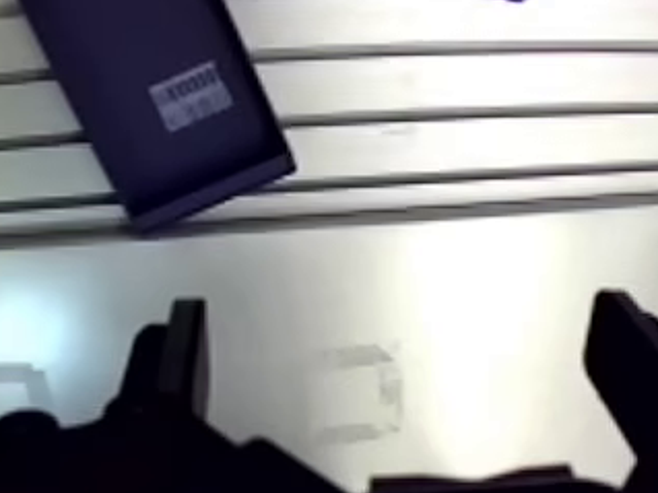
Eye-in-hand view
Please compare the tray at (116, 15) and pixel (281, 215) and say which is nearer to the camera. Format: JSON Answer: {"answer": "tray at (116, 15)"}
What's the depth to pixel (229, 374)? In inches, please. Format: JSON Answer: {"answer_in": 25}
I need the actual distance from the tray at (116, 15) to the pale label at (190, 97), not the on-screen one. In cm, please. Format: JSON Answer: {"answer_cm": 8}
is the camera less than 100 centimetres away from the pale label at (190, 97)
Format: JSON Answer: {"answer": true}
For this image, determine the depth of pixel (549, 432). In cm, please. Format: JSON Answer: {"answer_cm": 71}
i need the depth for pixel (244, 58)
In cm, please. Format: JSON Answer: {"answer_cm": 52}
